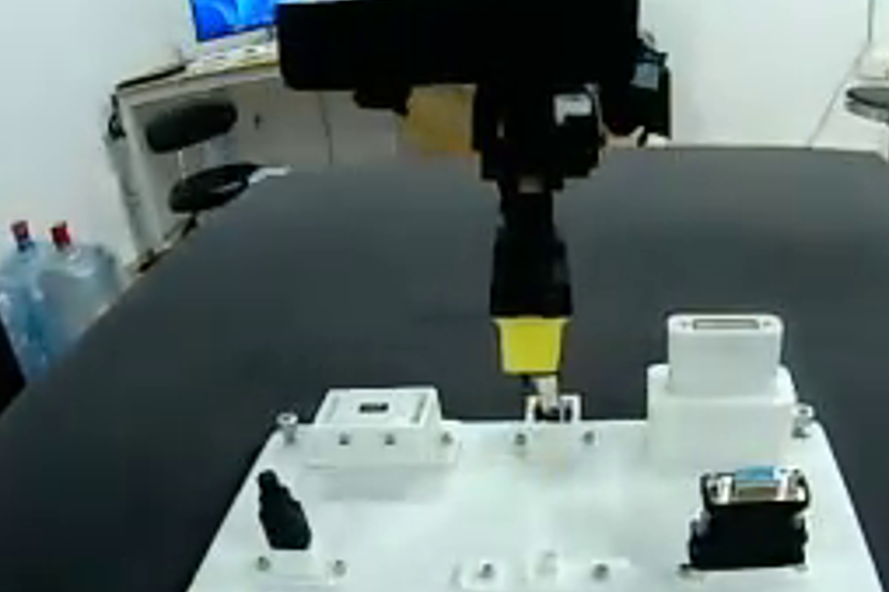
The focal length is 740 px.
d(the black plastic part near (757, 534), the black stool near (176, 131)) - 2.23 m
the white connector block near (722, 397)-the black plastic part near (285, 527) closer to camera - the black plastic part
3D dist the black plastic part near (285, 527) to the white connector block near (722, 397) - 0.17 m
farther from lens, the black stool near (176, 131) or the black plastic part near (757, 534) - the black stool
